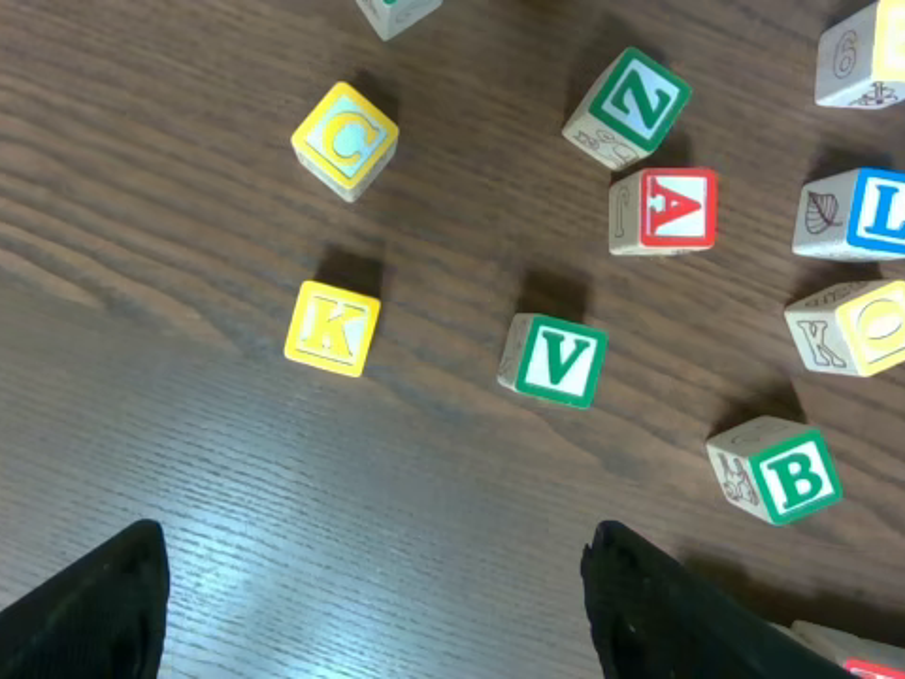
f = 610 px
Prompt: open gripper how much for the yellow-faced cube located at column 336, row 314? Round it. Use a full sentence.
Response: A grasp on the yellow-faced cube located at column 336, row 314 requires a jaw opening of about 3cm.

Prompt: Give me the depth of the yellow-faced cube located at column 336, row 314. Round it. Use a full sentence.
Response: In camera coordinates, the yellow-faced cube located at column 336, row 314 has a depth of 23cm.

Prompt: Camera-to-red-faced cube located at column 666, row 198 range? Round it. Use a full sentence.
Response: The distance between the lens and the red-faced cube located at column 666, row 198 is 23cm.

